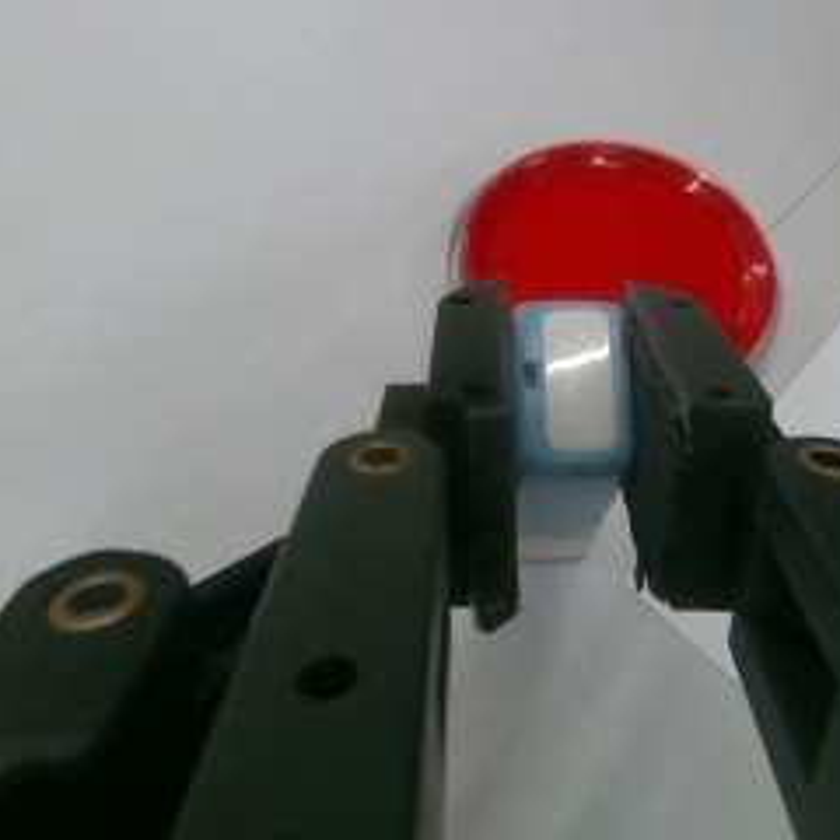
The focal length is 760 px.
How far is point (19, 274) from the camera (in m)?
0.177
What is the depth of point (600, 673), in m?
0.148
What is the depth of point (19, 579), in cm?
14.5
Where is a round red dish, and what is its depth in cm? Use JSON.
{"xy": [596, 218], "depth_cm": 18.7}
